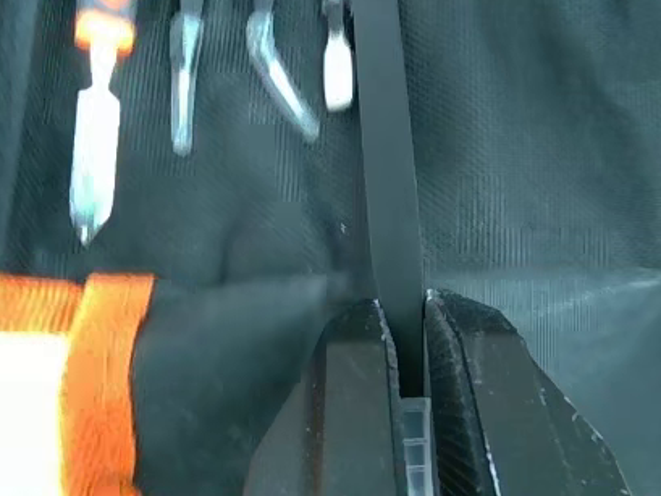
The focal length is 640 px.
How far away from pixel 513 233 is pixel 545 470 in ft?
0.220

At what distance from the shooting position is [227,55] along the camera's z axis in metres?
0.129

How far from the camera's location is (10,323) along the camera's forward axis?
4.53 inches

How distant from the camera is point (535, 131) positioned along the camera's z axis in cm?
12.7

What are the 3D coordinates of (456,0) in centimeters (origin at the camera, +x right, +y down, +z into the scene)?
(2.6, -5.2, 13.3)

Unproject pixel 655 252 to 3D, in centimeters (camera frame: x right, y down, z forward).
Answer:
(6.4, 0.1, 12.3)

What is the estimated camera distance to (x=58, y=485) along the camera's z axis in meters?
0.109

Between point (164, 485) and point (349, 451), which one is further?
point (164, 485)

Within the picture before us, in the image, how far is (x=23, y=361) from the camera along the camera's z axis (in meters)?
0.114

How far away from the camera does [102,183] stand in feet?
0.399

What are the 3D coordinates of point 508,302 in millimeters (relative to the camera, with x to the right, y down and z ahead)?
(33, 10, 118)

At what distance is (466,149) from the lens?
0.123 meters

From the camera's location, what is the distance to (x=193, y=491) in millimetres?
109

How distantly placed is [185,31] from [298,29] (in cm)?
2.2

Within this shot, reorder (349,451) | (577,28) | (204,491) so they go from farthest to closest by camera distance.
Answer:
(577,28)
(204,491)
(349,451)

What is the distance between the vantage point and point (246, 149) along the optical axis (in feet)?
0.408

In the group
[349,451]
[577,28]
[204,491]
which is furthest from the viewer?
[577,28]

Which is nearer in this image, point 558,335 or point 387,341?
point 387,341

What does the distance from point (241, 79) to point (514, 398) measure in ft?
0.284

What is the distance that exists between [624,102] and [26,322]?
0.125m

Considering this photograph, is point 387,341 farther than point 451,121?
No

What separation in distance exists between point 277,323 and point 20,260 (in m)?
0.049

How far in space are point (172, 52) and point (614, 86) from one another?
0.299ft
